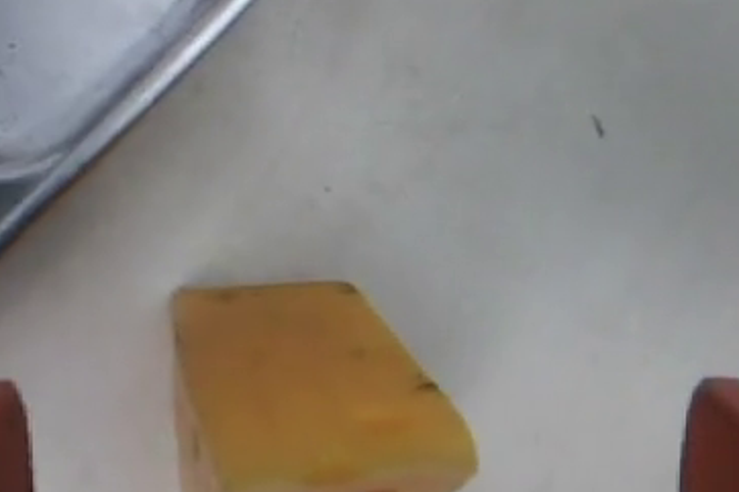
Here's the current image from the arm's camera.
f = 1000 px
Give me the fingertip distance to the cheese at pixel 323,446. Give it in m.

0.007

